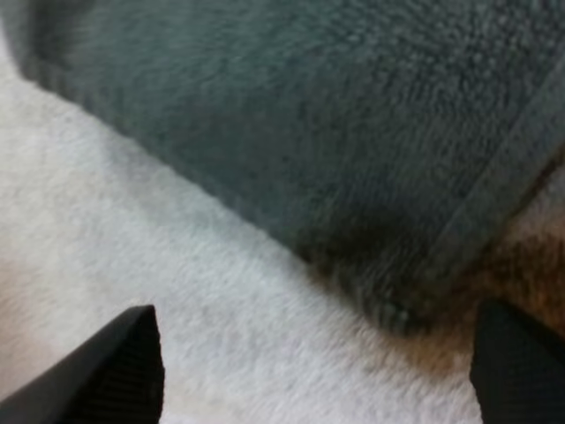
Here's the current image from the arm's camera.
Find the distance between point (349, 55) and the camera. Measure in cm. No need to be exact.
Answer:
15cm
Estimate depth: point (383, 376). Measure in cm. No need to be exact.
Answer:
16cm
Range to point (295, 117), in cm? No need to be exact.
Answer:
17cm
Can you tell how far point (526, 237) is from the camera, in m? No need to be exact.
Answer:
0.13m
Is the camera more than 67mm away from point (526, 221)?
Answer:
Yes
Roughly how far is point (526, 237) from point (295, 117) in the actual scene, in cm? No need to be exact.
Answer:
8cm
